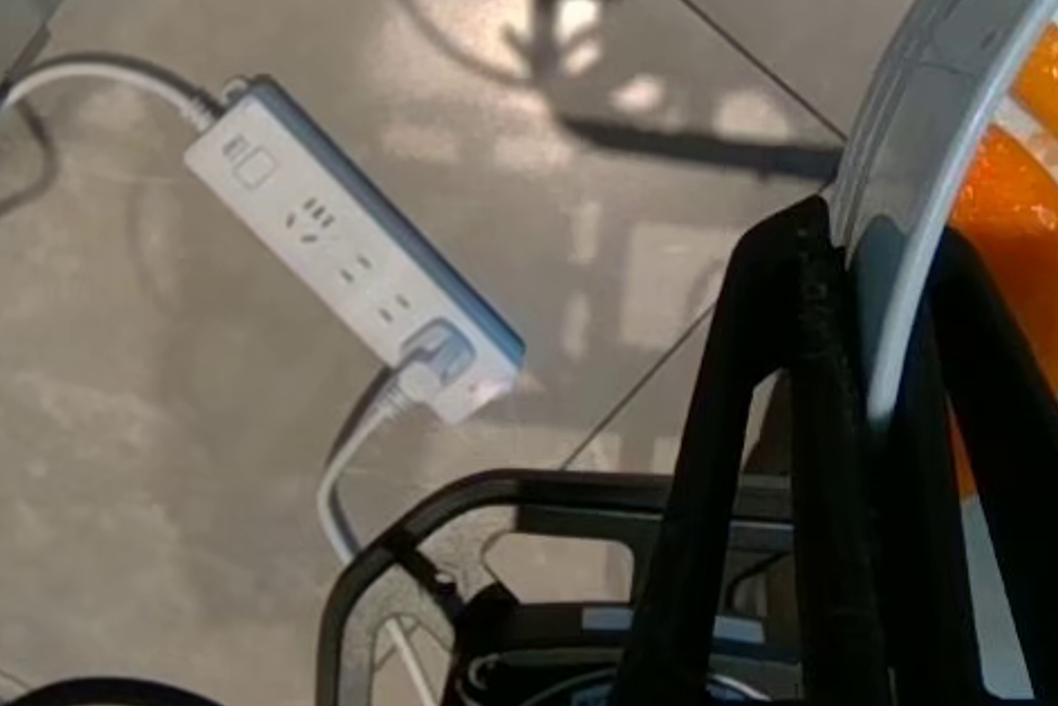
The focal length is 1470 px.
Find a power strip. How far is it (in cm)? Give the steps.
Pixel: (272, 164)
Endpoints: (223, 115), (494, 396)
Span in the image = sqrt((494 - 223)^2 + (396 - 115)^2) = 390 px
Real span ≈ 20.8 cm
Distance = focal length * real span / span in the image = 1470 * 20.8 / 390 = 78.4 cm
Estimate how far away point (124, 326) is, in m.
0.838
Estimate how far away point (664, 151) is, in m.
0.808
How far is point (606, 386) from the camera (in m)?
0.863
